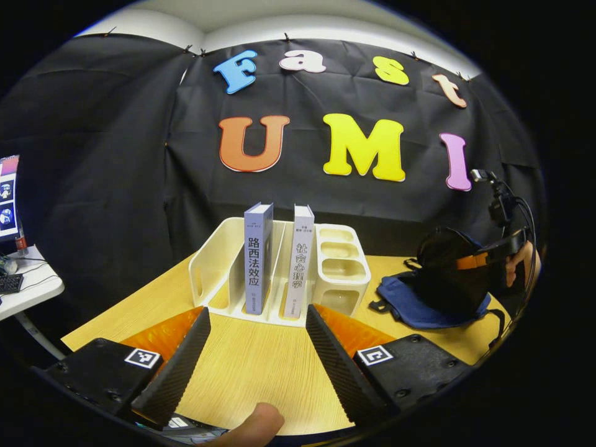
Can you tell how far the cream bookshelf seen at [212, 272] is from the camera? 43.7cm
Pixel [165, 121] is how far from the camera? 64.0cm
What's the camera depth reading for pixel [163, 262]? 76.9cm
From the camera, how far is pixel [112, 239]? 51.8cm
